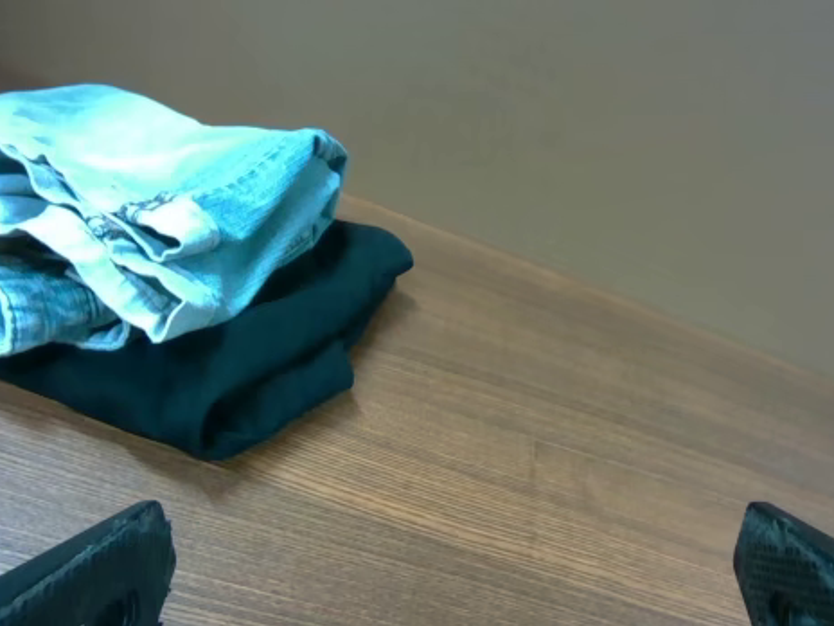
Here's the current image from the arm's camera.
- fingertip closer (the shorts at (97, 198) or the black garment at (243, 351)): The black garment
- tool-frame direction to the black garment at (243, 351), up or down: Down
